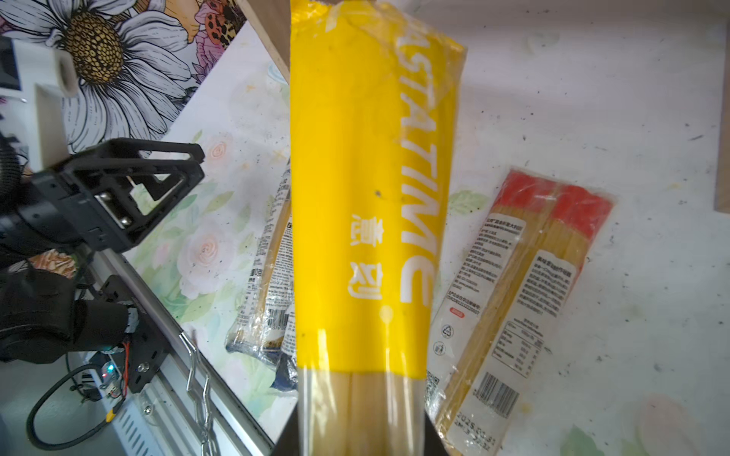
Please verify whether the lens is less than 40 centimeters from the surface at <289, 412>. Yes.
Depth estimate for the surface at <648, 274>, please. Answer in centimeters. Approx. 21.3 centimeters.
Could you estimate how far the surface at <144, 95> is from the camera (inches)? Approx. 20.9 inches.
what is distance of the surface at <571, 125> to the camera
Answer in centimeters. Approx. 26.9 centimeters.
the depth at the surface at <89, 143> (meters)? Approx. 0.497 meters.
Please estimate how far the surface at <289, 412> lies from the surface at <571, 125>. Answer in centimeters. Approx. 41.4 centimeters.
